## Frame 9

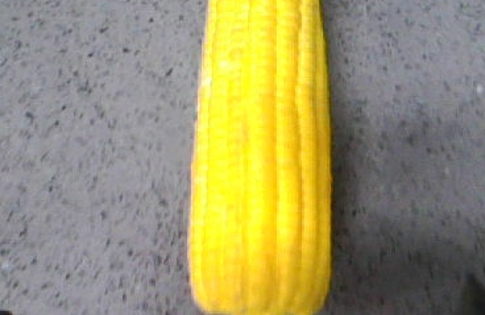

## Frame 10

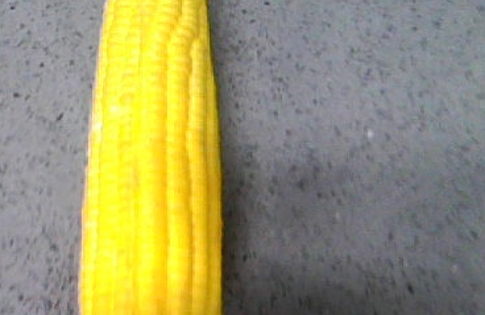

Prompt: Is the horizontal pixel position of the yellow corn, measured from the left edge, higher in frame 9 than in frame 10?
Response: yes

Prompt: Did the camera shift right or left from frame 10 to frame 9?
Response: left

